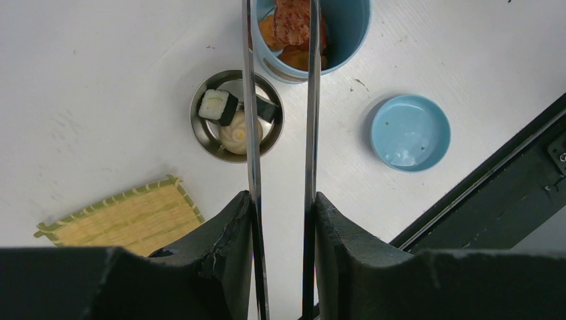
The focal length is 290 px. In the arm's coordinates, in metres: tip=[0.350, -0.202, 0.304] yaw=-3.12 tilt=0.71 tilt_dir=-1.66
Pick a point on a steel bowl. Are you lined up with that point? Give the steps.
Steel bowl: pixel (194, 121)
Where the gripper would land if lowered straight down: (270, 145)
Error right in the image ≈ -0.098 m
Error up in the image ≈ 0.032 m
Image right, in the arm's axes = (cos(yaw), sin(yaw)) = (cos(-3.12), sin(-3.12)) = (-1.000, -0.022)
Image up, in the arm's axes = (-sin(yaw), cos(yaw)) = (0.022, -1.000)
Move = error right * image right + error up * image up = -0.098 * (-1.000, -0.022) + 0.032 * (0.022, -1.000) = (0.099, -0.030) m
Goal = tip + move = (0.350, -0.202) + (0.099, -0.030) = (0.449, -0.232) m
Distance to move = sqrt(0.099^2 + (-0.030)^2) = 0.103 m
Lined up (within 0.02 m)? 0.103 >= 0.02, so no
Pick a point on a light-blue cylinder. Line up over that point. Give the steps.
Light-blue cylinder: pixel (354, 30)
Where the gripper would land if lowered straight down: (270, 145)
Error right in the image ≈ 0.085 m
Error up in the image ≈ 0.126 m
Image right, in the arm's axes = (cos(yaw), sin(yaw)) = (cos(-3.12), sin(-3.12)) = (-1.000, -0.022)
Image up, in the arm's axes = (-sin(yaw), cos(yaw)) = (0.022, -1.000)
Move = error right * image right + error up * image up = 0.085 * (-1.000, -0.022) + 0.126 * (0.022, -1.000) = (-0.082, -0.128) m
Goal = tip + move = (0.350, -0.202) + (-0.082, -0.128) = (0.268, -0.330) m
Distance to move = sqrt((-0.082)^2 + (-0.128)^2) = 0.152 m
Lined up already (within 0.02 m)? 0.152 >= 0.02, so no
